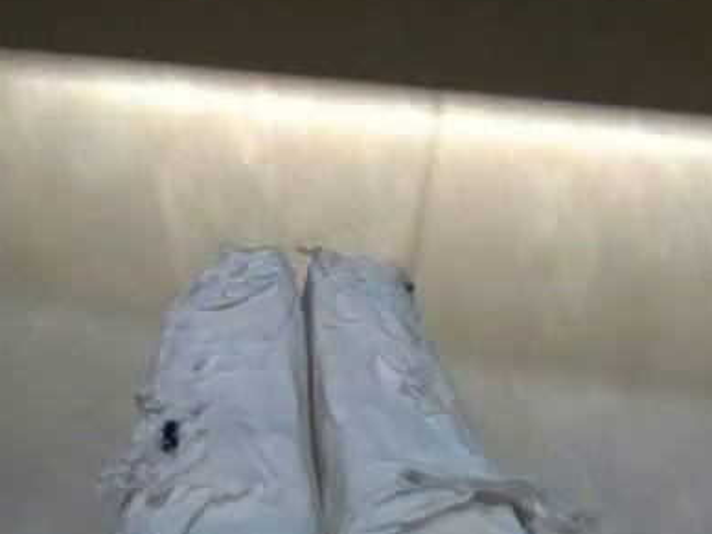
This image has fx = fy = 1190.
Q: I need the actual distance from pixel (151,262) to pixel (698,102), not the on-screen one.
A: Close to 0.419 m.
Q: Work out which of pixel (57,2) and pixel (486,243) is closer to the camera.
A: It looks like pixel (57,2) is nearer.
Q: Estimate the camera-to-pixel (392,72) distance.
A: 0.696 m or so.
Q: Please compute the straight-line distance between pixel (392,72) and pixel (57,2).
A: roughly 0.196 m
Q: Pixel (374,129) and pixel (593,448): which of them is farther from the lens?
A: Pixel (374,129).
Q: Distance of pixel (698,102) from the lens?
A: Maybe 0.679 m.
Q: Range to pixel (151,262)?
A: I'd estimate 0.908 m.
